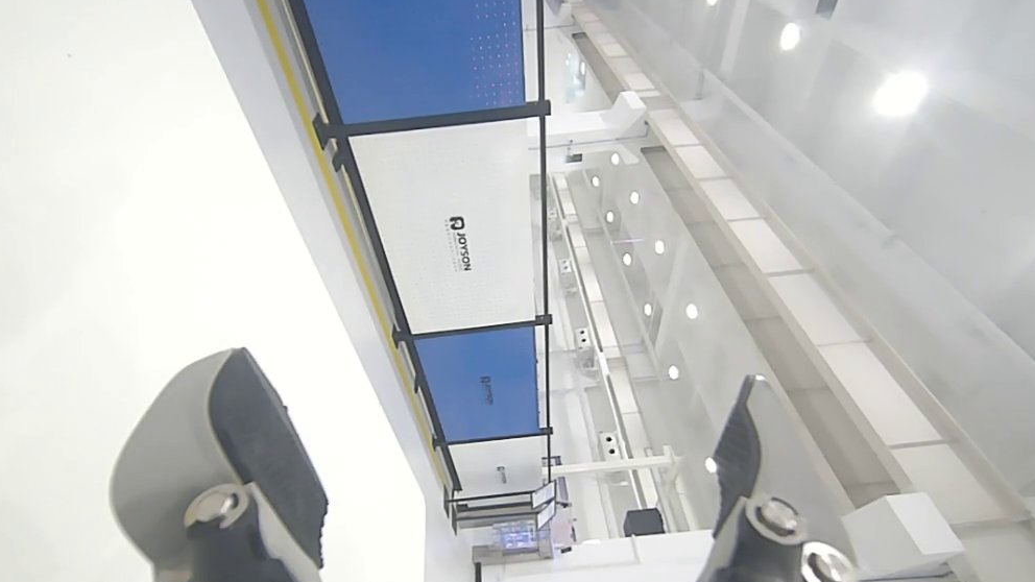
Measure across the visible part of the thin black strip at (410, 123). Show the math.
True size: about 105.7 cm
Opposite edges: (325, 133), (550, 107)
Size in the image = sqrt((550 - 325)^2 + (133 - 107)^2) = 226 px
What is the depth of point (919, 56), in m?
3.104
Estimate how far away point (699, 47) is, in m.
5.370
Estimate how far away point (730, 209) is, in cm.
464.6
